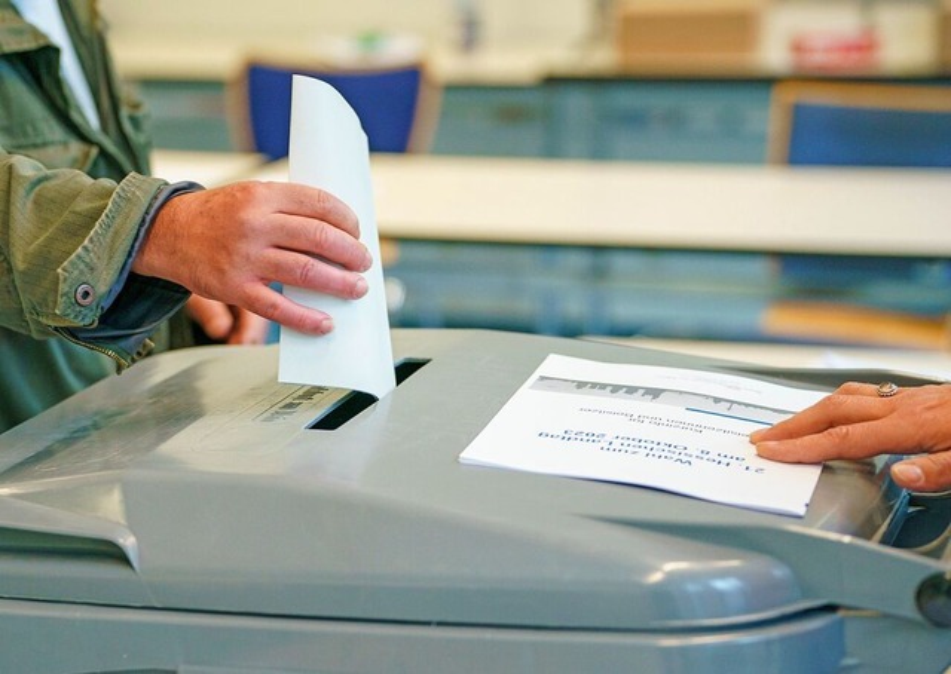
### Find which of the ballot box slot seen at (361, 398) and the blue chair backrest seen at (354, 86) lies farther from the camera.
the blue chair backrest

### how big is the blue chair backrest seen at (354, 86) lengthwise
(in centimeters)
approximately 37.5 cm

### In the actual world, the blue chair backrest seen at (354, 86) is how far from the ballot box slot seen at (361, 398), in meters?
approximately 2.984 m

